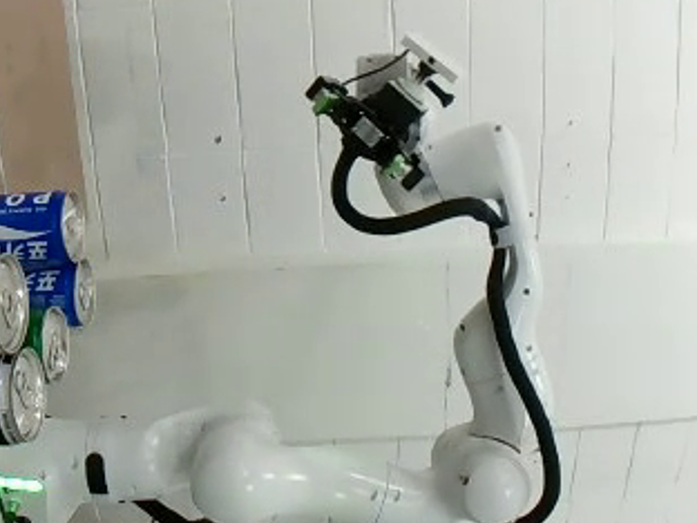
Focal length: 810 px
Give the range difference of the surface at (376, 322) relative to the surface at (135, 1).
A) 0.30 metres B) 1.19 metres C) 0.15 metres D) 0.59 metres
A) 0.30 metres
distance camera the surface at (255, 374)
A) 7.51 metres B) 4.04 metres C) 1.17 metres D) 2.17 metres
D) 2.17 metres
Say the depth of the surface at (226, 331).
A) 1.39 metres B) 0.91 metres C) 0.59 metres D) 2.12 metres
D) 2.12 metres
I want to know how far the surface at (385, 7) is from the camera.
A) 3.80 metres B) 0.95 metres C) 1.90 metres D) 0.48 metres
C) 1.90 metres
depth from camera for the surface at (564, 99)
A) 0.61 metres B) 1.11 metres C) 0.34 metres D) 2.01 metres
D) 2.01 metres
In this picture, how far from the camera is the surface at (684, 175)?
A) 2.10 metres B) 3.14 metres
A) 2.10 metres
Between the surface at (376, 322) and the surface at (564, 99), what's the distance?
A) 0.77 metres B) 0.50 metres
A) 0.77 metres
